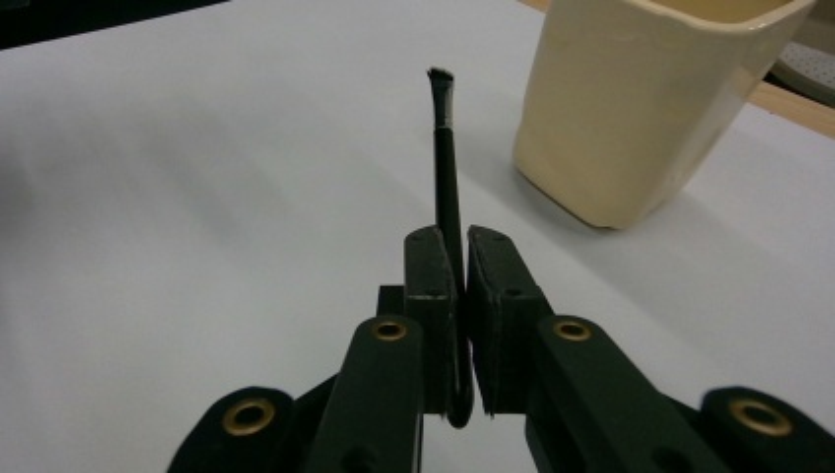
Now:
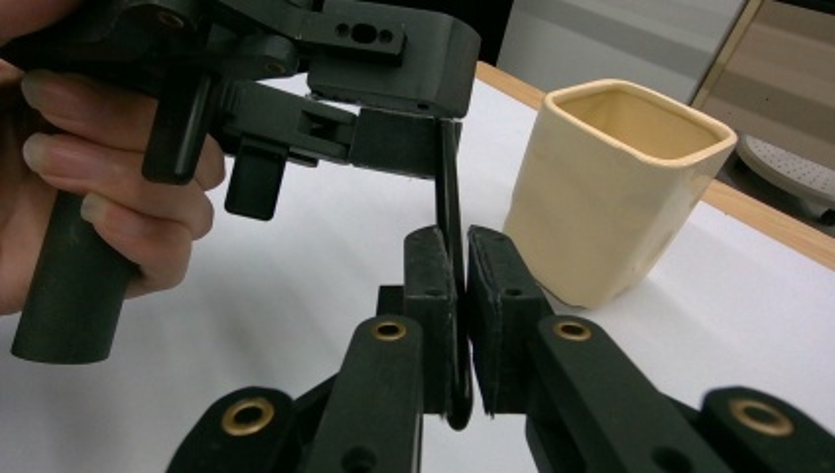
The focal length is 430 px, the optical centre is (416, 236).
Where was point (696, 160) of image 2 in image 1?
[766, 24]
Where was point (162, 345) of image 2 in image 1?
[125, 304]
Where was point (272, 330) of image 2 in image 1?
[251, 278]
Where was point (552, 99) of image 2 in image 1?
out of view
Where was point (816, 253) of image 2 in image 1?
out of view
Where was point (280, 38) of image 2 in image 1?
moved
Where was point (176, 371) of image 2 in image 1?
[141, 332]
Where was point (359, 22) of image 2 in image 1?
moved
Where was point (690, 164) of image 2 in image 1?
[758, 29]
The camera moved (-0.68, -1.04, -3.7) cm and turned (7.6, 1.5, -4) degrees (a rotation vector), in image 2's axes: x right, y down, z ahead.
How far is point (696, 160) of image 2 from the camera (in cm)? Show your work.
In image 1: (766, 24)
Lens distortion: small
Without the rotation = (766, 24) rotated by (-7.6, -1.5, 4) degrees = (742, 117)
Shift in x = 742 - 696 = 46 px
Pixels from centre = 742 - 416 = 326 px
Depth = (focal length * move right - pixels from centre * move ahead) / shift = (430 * (-0.68) - 326 * (-3.7)) / 46 = (-292.4 - (-1206.2)) / 46 = 913.8 / 46 = 19.9 cm
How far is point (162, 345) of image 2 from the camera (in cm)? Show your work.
In image 1: (125, 304)
Lens distortion: small
Without the rotation = (125, 304) rotated by (-7.6, -1.5, 4) degrees = (94, 344)
Shift in x = 94 - 162 = -68 px
Pixels from centre = 94 - 416 = -322 px
Depth = (focal length * move right - pixels from centre * move ahead) / shift = (430 * (-0.68) - (-322) * (-3.7)) / (-68) = (-292.4 - 1191.4) / (-68) = -1483.8 / (-68) = 21.8 cm
